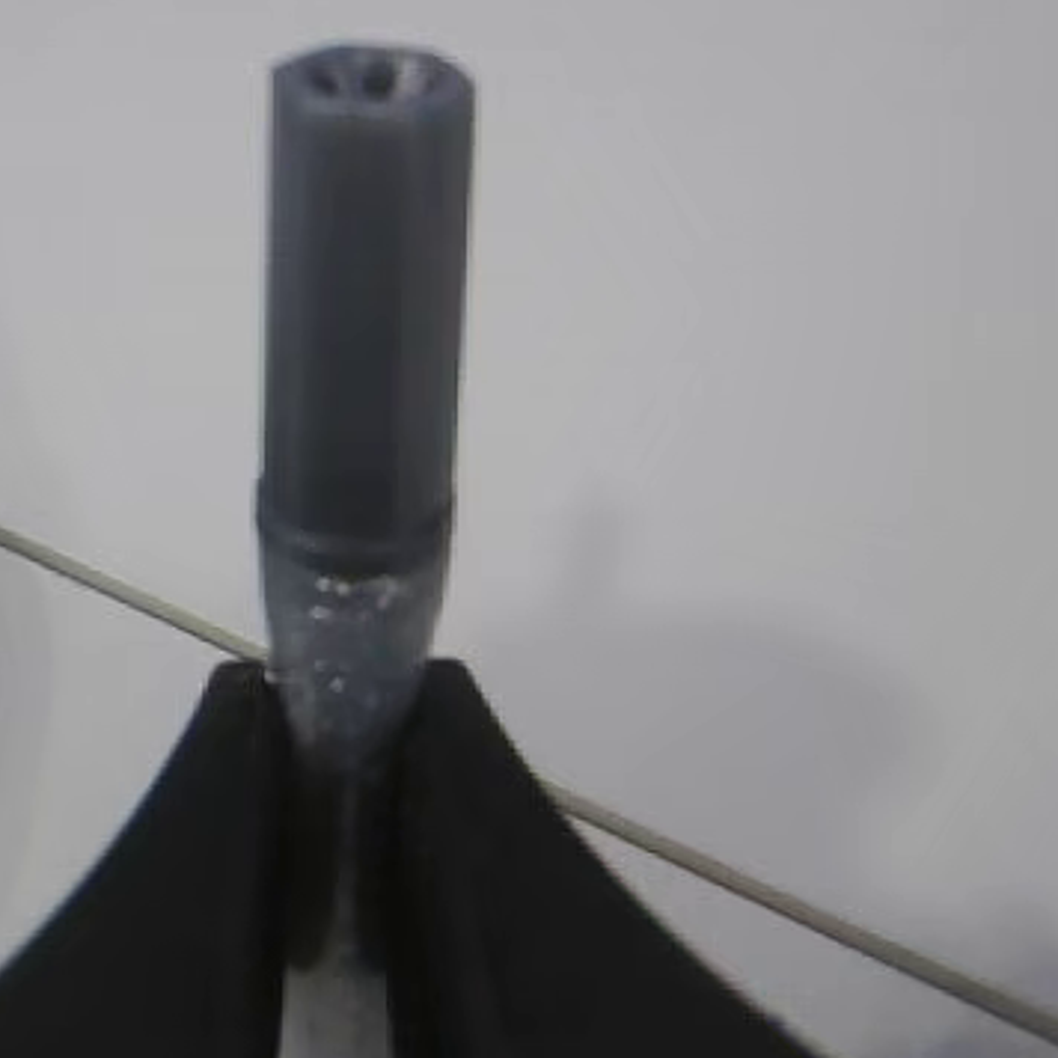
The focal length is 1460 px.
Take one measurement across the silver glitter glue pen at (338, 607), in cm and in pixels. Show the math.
Actual span ≈ 1.2 cm
Edges: (265, 605), (437, 611)
Span in the image = √((437 − 265)² + (611 − 605)²) = 172 px
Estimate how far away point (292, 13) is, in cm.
52.7
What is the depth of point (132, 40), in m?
0.52
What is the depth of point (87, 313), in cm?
42.5
